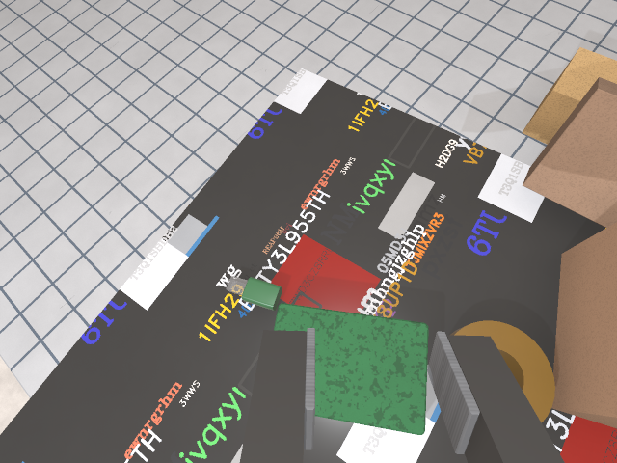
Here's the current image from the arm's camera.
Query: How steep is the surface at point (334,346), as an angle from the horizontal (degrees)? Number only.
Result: 0
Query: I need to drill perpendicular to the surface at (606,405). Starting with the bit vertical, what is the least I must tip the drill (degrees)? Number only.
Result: 90
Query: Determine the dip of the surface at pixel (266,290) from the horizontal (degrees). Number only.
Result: 1
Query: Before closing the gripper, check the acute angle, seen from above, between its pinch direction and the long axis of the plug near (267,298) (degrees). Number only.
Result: 17
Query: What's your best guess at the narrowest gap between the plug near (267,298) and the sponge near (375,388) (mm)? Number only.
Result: 7
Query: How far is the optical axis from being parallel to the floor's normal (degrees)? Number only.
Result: 23
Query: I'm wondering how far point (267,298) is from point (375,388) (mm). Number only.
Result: 97
